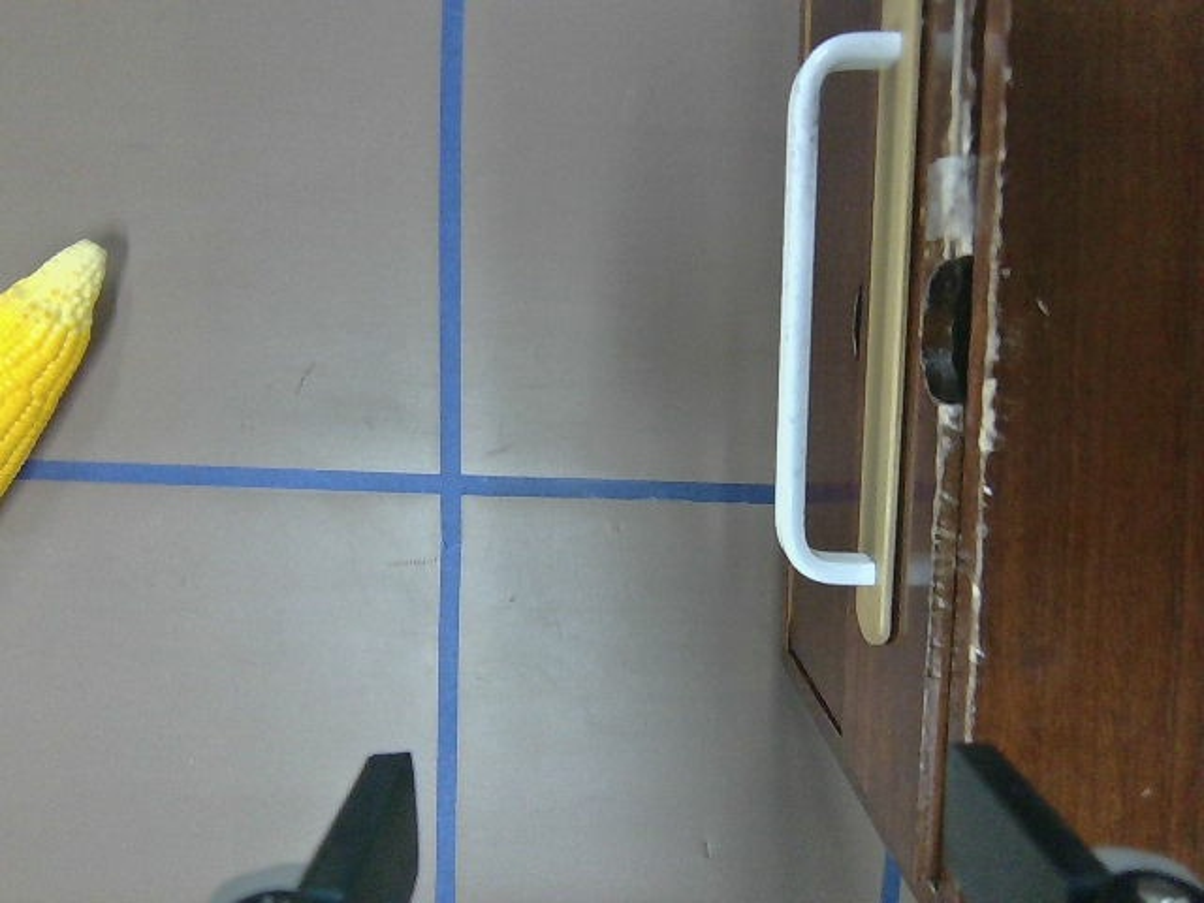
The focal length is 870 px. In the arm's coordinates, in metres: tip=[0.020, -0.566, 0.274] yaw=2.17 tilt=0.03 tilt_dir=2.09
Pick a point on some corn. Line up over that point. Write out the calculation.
Corn: pixel (47, 305)
Going straight down, the gripper lands at: (617, 506)
Offset right in the image ≈ -0.252 m
Offset up in the image ≈ 0.102 m
Image right, in the arm's axes = (cos(yaw), sin(yaw)) = (cos(2.17), sin(2.17)) = (-0.564, 0.826)
Image up, in the arm's axes = (-sin(yaw), cos(yaw)) = (-0.826, -0.564)
Move = offset right × image right + offset up × image up = -0.252 × (-0.564, 0.826) + 0.102 × (-0.826, -0.564) = (0.058, -0.266) m
Goal = tip + move = (0.020, -0.566) + (0.058, -0.266) = (0.078, -0.832) m
Distance to move = √(0.058² + (-0.266)²) = 0.272 m
Already lined up (within 0.02 m)? 0.272 ≥ 0.02, so no
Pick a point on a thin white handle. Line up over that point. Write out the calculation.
Thin white handle: pixel (851, 51)
Going straight down, the gripper lands at: (617, 506)
Offset right in the image ≈ 0.066 m
Offset up in the image ≈ 0.163 m
Image right, in the arm's axes = (cos(yaw), sin(yaw)) = (cos(2.17), sin(2.17)) = (-0.564, 0.826)
Image up, in the arm's axes = (-sin(yaw), cos(yaw)) = (-0.826, -0.564)
Move = offset right × image right + offset up × image up = 0.066 × (-0.564, 0.826) + 0.163 × (-0.826, -0.564) = (-0.172, -0.037) m
Goal = tip + move = (0.020, -0.566) + (-0.172, -0.037) = (-0.152, -0.603) m
Distance to move = √((-0.172)² + (-0.037)²) = 0.176 m
Already lined up (within 0.02 m)? 0.176 ≥ 0.02, so no
